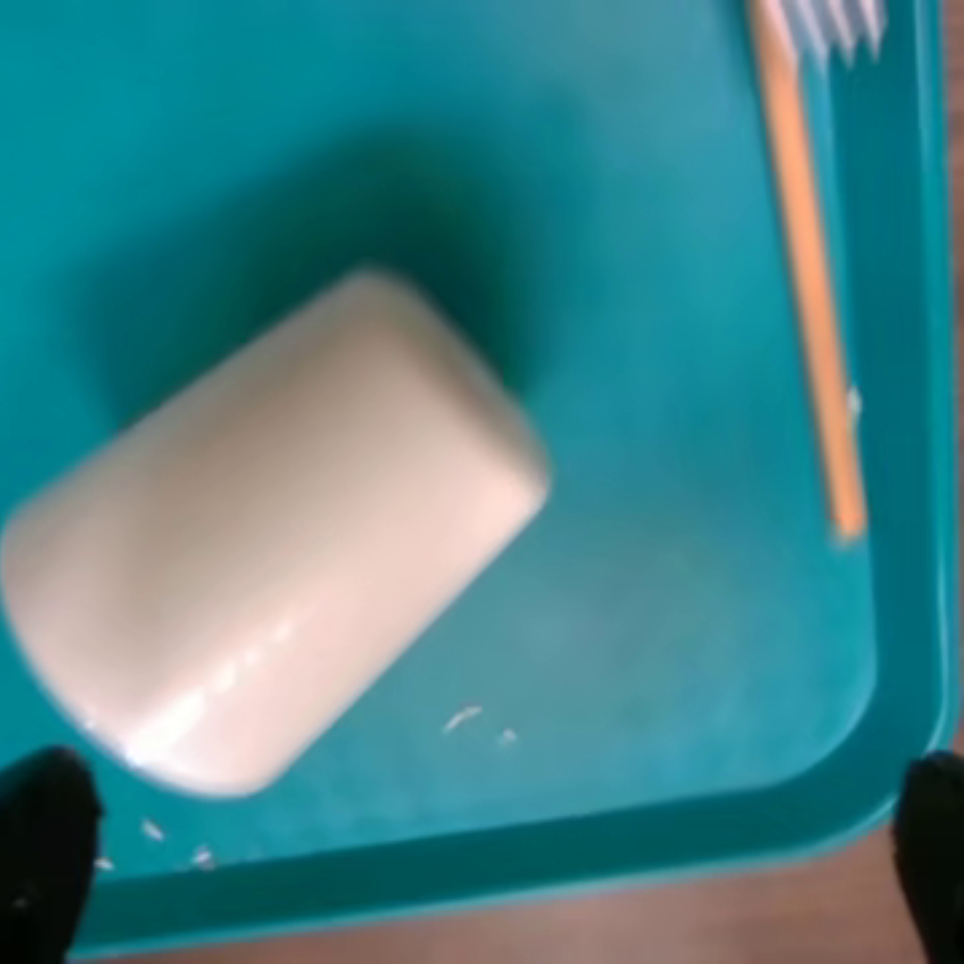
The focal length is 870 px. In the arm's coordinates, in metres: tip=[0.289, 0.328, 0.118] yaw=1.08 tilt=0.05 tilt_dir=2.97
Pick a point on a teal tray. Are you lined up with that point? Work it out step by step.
Teal tray: pixel (1, 199)
Going straight down, the gripper lands at: (503, 546)
Offset right in the picture: about -0.111 m
Offset up in the picture: about 0.053 m
Picture right, in the arm's axes = (cos(yaw), sin(yaw)) = (cos(1.08), sin(1.08)) = (0.471, 0.882)
Picture up, in the arm's axes = (-sin(yaw), cos(yaw)) = (-0.882, 0.471)
Move = offset right * picture right + offset up * picture up = -0.111 * (0.471, 0.882) + 0.053 * (-0.882, 0.471) = (-0.099, -0.073) m
Goal = tip + move = (0.289, 0.328) + (-0.099, -0.073) = (0.190, 0.255) m
Length of the move = sqrt((-0.099)^2 + (-0.073)^2) = 0.123 m
Lined up (within 0.02 m)? 0.123 >= 0.02, so no
